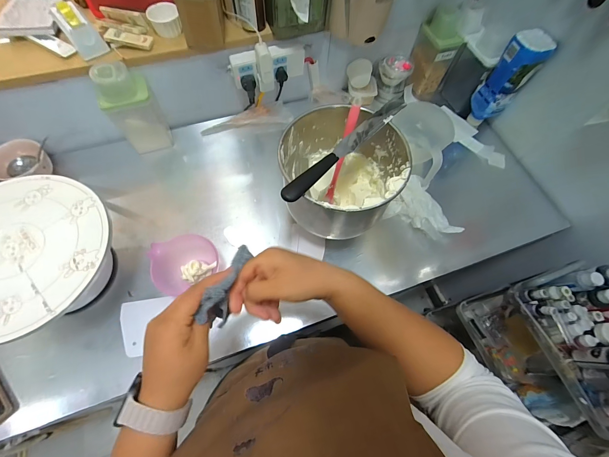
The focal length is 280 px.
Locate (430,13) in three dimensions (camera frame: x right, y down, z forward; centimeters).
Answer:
(34.4, -58.7, 77.8)

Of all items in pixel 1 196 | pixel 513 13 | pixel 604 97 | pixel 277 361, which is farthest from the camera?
pixel 513 13

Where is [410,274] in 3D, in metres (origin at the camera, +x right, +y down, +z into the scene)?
(0.523, 0.226, 1.402)

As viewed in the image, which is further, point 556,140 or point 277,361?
point 556,140

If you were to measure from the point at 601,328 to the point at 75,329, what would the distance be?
1.057 meters

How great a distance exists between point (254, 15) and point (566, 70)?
2.407 feet

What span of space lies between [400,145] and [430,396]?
39.7 cm

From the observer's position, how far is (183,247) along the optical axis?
579 millimetres

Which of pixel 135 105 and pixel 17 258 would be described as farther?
pixel 135 105

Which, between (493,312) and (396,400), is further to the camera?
(493,312)

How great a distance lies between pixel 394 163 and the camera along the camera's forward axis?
558 mm

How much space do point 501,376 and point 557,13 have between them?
89.5cm

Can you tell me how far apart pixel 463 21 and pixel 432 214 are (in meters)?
0.575

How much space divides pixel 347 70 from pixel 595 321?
854 mm

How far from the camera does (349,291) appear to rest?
32.4 cm

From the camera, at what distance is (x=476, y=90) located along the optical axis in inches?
31.14

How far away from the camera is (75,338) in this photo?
1.780 ft

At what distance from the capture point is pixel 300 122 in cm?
53.0

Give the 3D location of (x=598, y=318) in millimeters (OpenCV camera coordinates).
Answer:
(637, 196, 617)

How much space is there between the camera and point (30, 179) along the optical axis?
1.730ft

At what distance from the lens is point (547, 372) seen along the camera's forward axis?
713mm

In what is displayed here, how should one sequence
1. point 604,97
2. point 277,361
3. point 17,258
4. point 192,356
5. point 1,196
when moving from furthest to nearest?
point 604,97 > point 1,196 > point 17,258 > point 277,361 > point 192,356

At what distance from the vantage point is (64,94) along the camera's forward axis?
2.009 ft
